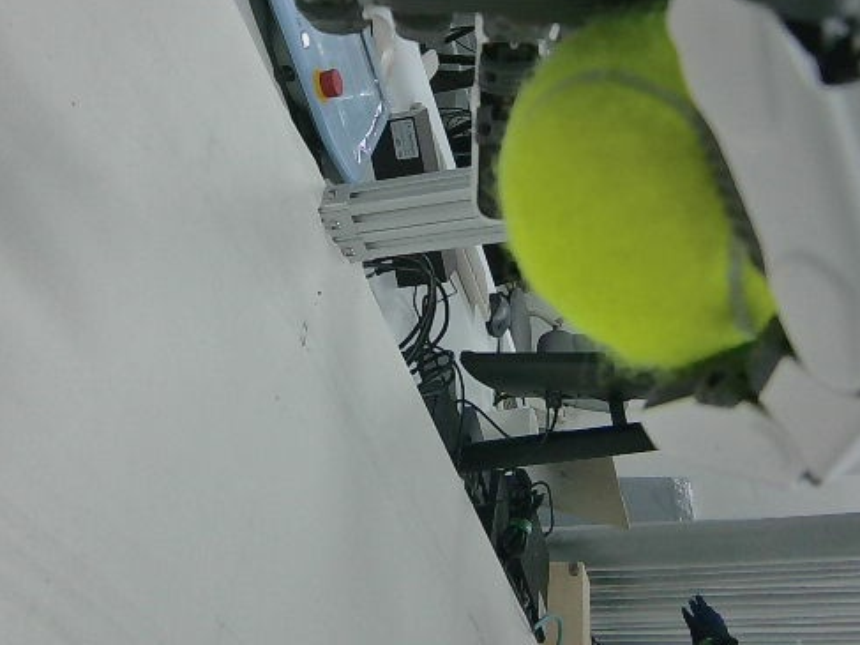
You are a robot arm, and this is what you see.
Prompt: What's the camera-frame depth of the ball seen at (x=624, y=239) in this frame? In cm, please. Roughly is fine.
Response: 11 cm

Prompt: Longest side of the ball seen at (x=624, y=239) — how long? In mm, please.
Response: 49 mm

